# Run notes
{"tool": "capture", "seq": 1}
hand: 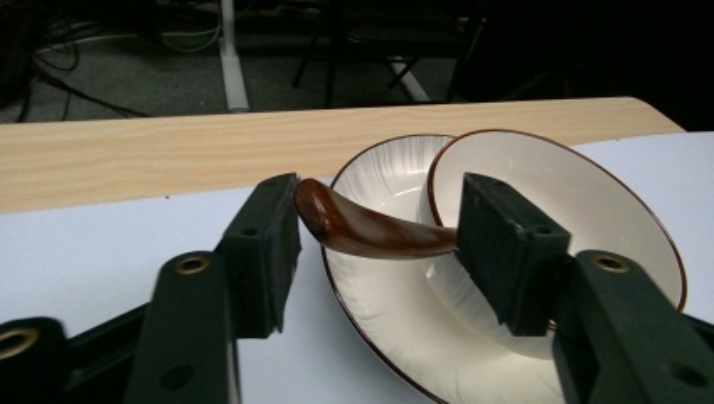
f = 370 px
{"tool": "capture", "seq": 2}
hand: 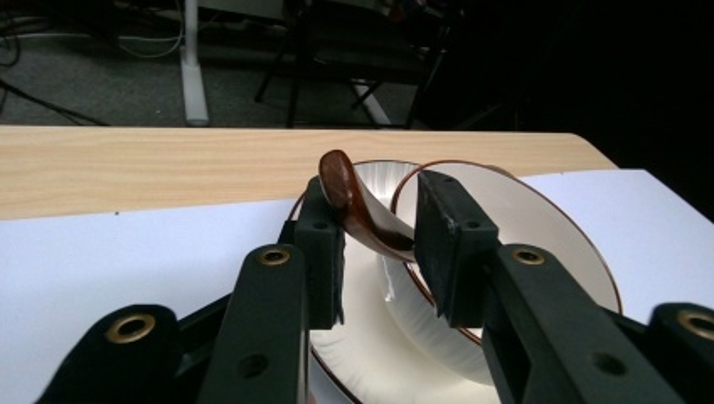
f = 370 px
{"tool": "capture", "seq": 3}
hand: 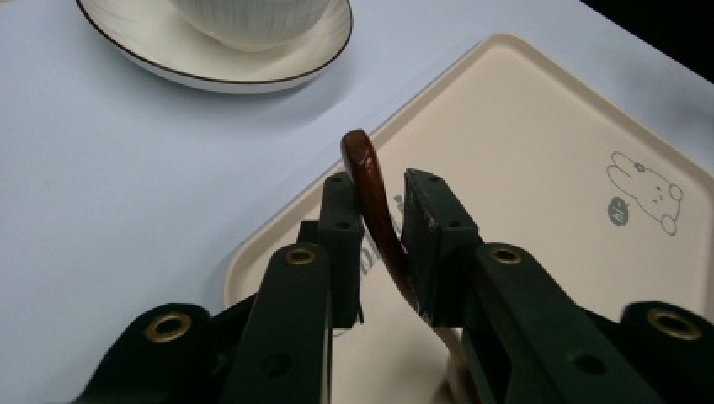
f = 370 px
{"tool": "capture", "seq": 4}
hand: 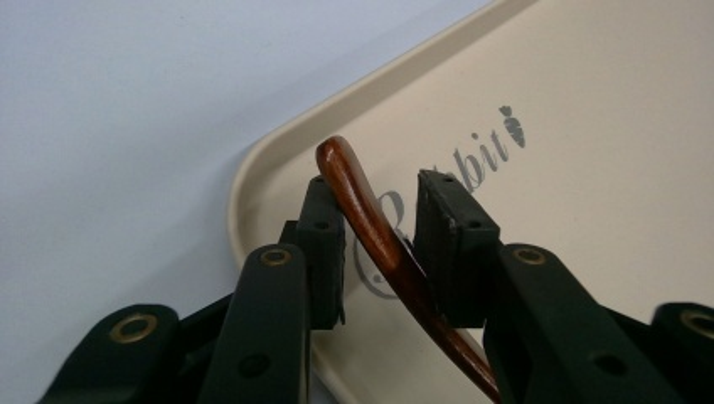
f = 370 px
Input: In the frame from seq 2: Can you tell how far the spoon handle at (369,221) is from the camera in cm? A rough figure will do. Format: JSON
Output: {"result_cm": 9}
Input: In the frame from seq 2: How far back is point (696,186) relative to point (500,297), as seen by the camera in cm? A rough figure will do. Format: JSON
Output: {"result_cm": 77}
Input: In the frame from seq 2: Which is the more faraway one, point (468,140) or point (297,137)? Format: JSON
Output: {"result": "point (468,140)"}
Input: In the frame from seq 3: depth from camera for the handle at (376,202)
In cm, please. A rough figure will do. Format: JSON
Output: {"result_cm": 9}
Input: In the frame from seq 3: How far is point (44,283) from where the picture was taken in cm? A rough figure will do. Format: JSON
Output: {"result_cm": 16}
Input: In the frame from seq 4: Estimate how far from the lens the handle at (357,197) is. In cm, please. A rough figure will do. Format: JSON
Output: {"result_cm": 9}
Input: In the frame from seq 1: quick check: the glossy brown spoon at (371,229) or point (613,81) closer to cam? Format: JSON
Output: {"result": "glossy brown spoon at (371,229)"}
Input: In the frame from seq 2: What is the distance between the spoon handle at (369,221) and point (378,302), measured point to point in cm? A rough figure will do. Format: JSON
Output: {"result_cm": 12}
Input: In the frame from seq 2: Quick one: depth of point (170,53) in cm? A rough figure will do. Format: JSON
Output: {"result_cm": 149}
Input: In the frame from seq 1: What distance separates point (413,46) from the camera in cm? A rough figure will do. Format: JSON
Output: {"result_cm": 99}
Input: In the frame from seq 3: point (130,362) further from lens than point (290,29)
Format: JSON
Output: {"result": false}
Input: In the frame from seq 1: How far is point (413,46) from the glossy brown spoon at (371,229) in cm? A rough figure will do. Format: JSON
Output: {"result_cm": 101}
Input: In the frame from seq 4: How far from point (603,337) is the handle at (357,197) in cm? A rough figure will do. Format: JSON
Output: {"result_cm": 5}
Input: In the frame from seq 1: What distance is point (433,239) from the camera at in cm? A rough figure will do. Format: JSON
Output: {"result_cm": 10}
